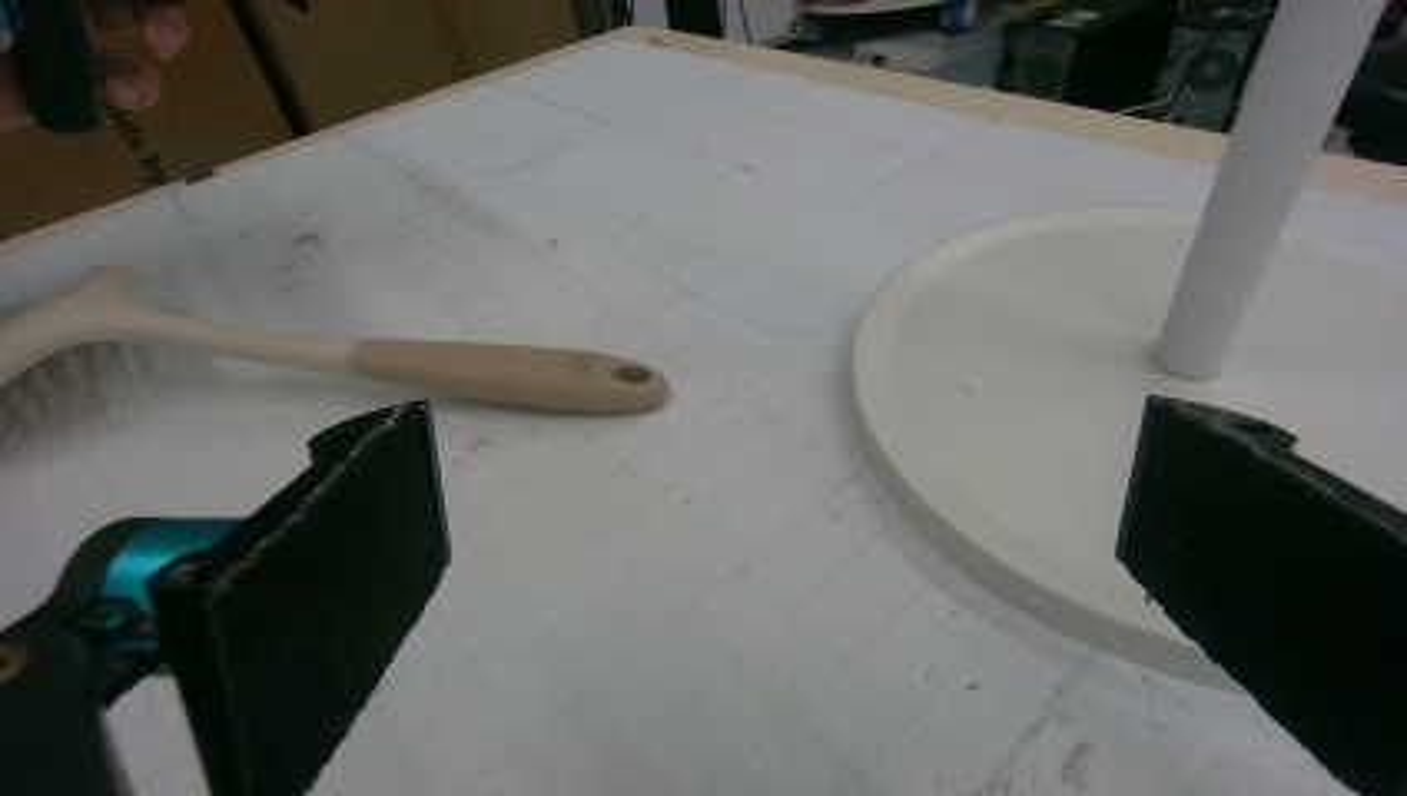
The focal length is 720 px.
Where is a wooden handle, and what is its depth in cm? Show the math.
Pixel: (565, 379)
Edge pixels: (350, 360), (667, 389)
Size in the image = √((667 − 350)² + (389 − 360)²) = 318 px
Actual size ≈ 11.8 cm
Depth = focal length × actual size / size in the image = 720 × 11.8 / 318 = 26.7 cm
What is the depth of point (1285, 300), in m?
0.23
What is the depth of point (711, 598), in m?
0.19
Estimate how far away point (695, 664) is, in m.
0.18
